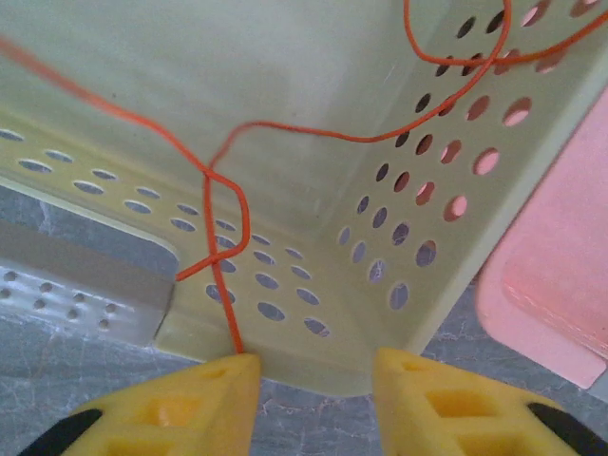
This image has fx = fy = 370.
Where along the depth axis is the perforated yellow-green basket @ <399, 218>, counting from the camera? The depth is 121 mm.
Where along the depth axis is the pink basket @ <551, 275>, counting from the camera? The depth is 208 mm.
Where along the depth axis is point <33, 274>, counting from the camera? The depth is 72 mm.
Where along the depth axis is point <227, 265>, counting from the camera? The depth is 119 mm.
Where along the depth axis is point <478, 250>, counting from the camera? The depth is 91 mm.
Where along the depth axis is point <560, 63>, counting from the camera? The depth is 89 mm.
